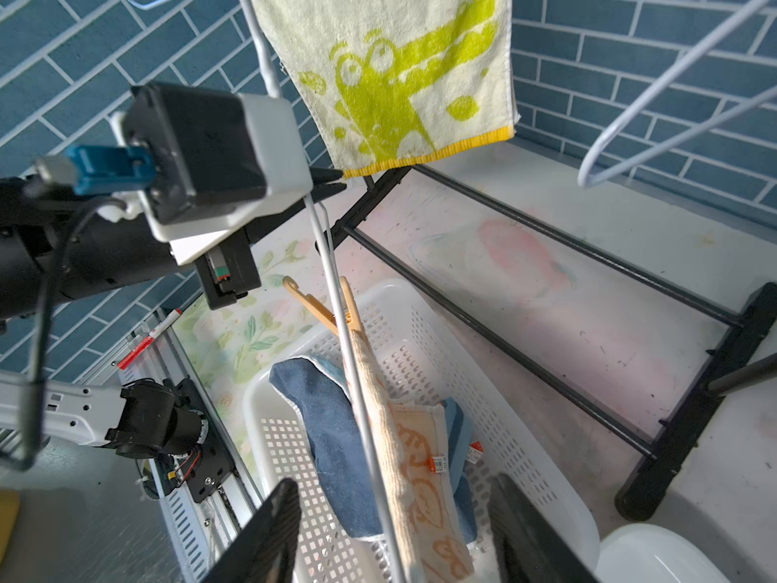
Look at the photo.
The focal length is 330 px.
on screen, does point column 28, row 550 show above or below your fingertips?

Point column 28, row 550 appears below the fingertips in the shot.

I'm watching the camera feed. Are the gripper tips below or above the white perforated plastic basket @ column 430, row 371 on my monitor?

In the photo, the gripper tips are below the white perforated plastic basket @ column 430, row 371.

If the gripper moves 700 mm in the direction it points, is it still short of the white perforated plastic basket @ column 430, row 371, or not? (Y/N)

N

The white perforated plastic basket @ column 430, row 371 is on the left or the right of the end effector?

Should be right.

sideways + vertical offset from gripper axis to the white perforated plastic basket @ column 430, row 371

It's 63 mm right and 207 mm down in the gripper's frame.

